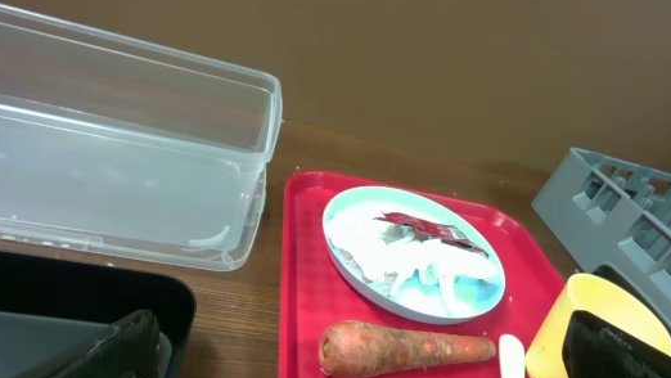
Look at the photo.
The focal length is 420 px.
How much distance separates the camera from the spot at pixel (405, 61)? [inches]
22.6
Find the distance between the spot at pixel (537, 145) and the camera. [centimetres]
65.5
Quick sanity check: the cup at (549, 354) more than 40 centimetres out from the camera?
No.
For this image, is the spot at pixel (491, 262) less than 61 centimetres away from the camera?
Yes.
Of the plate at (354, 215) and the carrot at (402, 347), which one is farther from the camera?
plate
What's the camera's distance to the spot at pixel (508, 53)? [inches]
22.5
